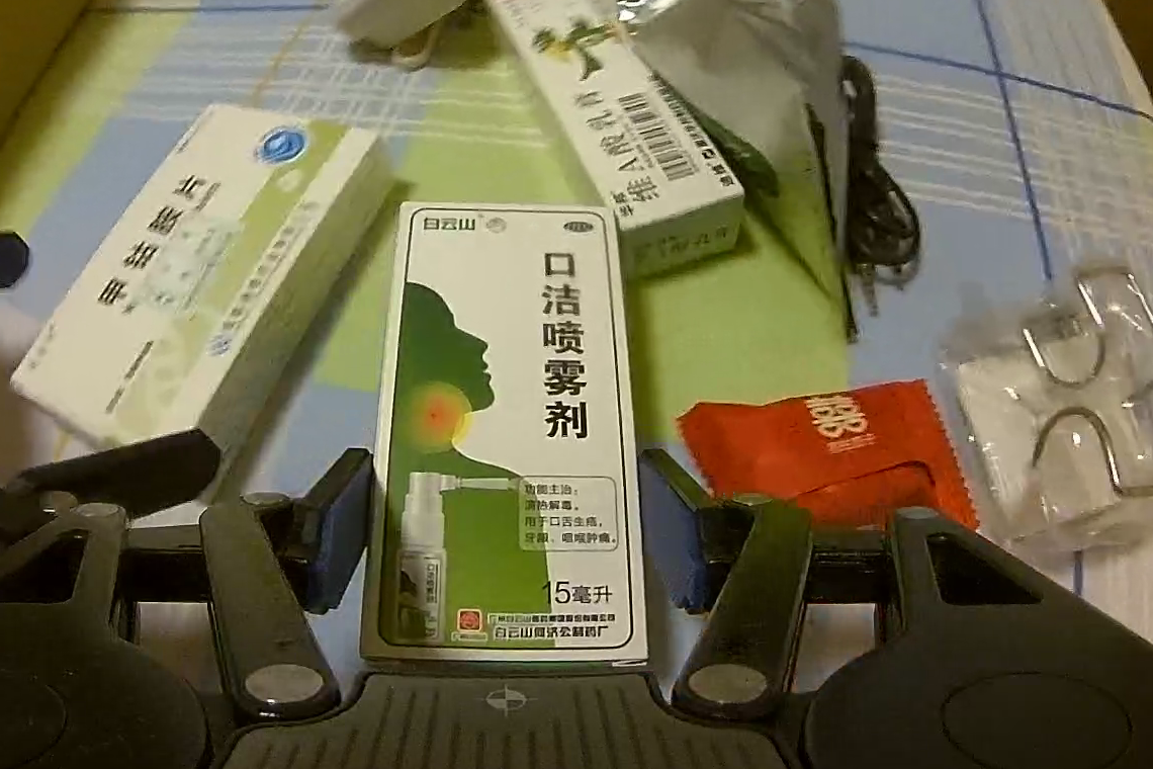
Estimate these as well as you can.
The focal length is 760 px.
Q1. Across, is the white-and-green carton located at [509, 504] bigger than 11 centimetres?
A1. no

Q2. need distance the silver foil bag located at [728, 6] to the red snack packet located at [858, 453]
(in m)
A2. 0.124

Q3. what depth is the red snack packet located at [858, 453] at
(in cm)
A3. 15.9

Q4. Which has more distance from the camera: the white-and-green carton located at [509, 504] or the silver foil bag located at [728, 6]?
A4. silver foil bag

